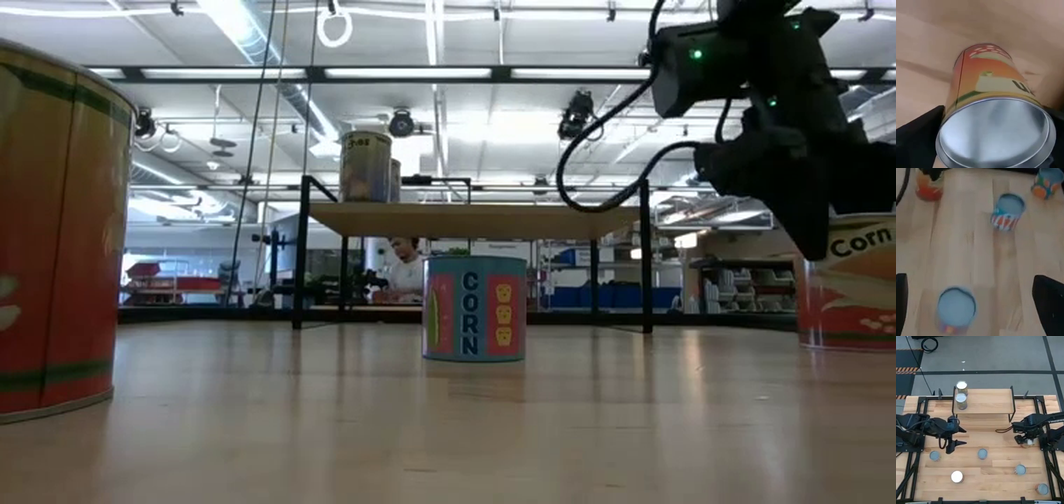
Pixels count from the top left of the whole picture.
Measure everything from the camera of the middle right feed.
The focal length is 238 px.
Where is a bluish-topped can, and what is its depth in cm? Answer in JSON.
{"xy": [958, 310], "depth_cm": 37.3}
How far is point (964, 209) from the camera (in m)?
0.567
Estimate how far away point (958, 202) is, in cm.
57.8
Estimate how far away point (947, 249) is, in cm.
49.6
